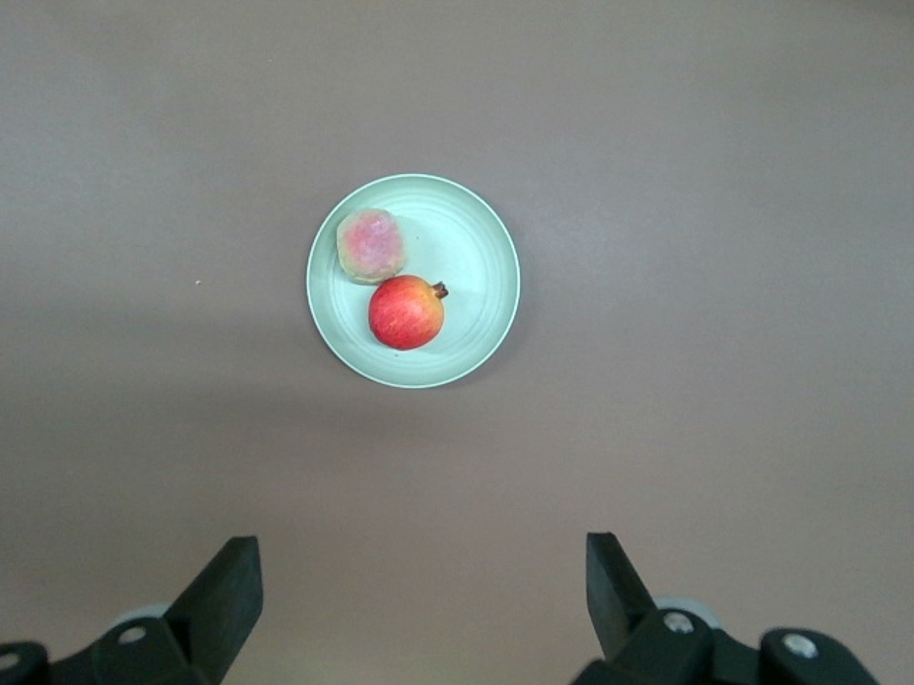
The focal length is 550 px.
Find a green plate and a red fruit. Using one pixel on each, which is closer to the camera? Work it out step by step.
Green plate: at (459, 241), depth ≈ 61.1 cm
Red fruit: at (404, 307), depth ≈ 55.1 cm
Comparison: 55.1 < 61.1
Closer: red fruit
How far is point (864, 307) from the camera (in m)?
0.63
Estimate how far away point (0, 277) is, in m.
0.60
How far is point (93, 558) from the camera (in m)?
0.64
